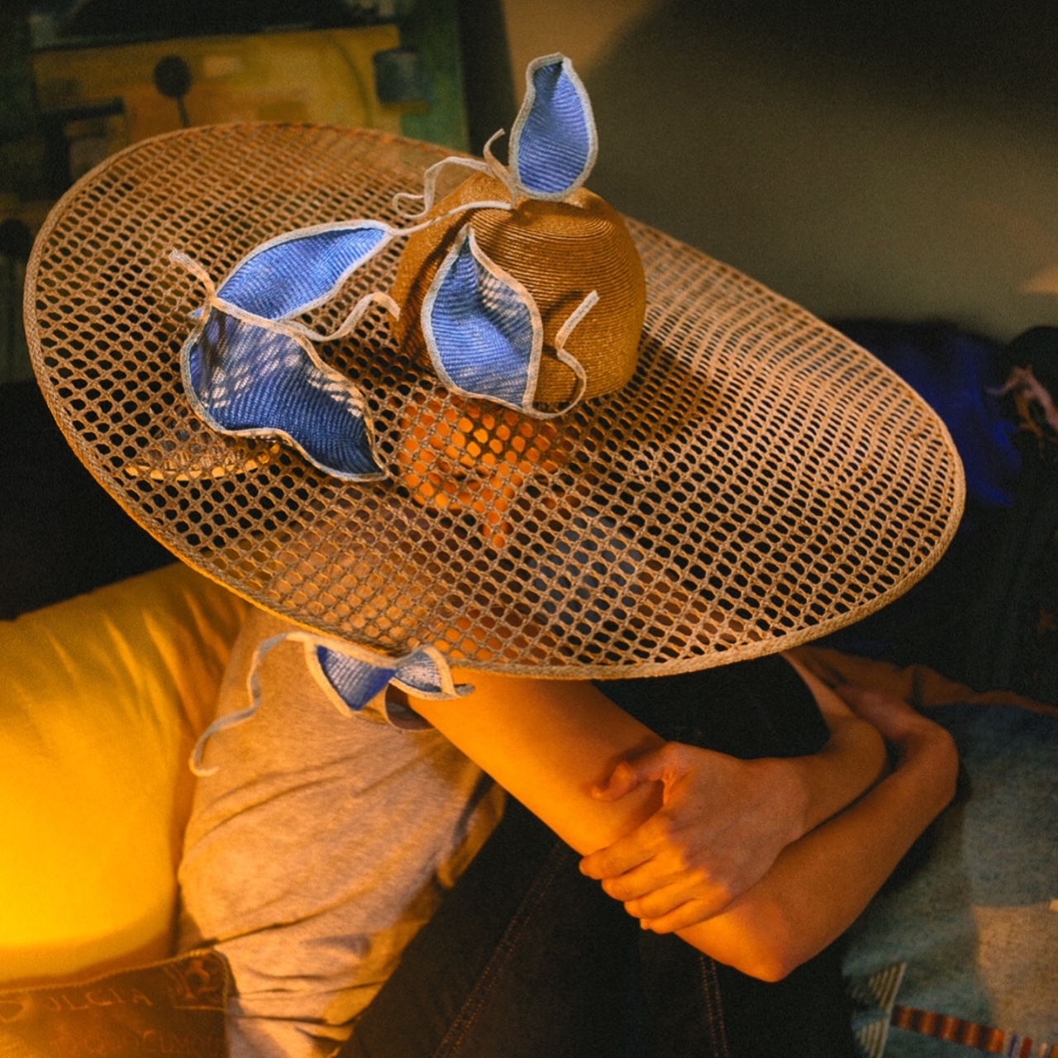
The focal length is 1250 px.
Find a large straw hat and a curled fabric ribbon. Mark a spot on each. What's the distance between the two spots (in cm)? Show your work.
Large straw hat: pixel (489, 487), depth ≈ 95.5 cm
Curled fabric ribbon: pixel (342, 680), depth ≈ 89.7 cm
Offset in the image plane ≈ 17.5 cm
Depth offset = 95.5 − 89.7 = 5.8 cm
Total distance = √(offset in the image plane² + depth offset²) = √(17.5² + 5.8²) = 18.4 cm
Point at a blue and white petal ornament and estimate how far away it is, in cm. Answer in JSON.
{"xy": [490, 331], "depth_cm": 92.2}
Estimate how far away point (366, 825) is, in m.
1.272
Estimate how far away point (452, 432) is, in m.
0.952
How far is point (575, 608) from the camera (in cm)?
94.6
